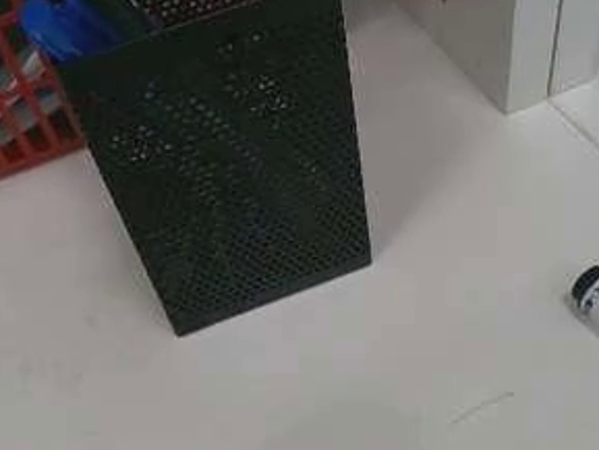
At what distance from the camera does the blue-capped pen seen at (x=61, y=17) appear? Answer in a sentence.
I'd say 6.6 in.
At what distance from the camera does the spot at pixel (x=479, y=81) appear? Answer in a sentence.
I'd say 11.9 in.
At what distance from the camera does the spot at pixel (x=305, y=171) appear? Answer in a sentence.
I'd say 8.6 in.
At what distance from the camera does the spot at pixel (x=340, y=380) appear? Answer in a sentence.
I'd say 9.2 in.
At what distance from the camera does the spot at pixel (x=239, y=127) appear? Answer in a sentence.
I'd say 7.9 in.
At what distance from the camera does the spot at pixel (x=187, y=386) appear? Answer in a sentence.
I'd say 9.4 in.
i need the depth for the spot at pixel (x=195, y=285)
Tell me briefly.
Somewhere near 9.3 in.
